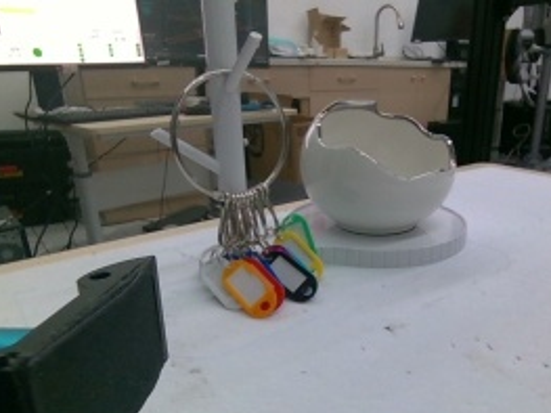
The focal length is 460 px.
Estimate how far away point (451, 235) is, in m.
0.393
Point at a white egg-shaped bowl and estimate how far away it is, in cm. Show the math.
Location: (405, 185)
Opposite edges: (306, 138), (439, 204)
Apparent size = sqrt((439 - 306)**2 + (204 - 138)**2) = 148 px
Real size ~ 12.4 cm
Distance = focal length * real size / apparent size = 460 * 12.4 / 148 = 38.5 cm
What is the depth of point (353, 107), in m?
0.418
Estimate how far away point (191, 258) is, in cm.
37.9
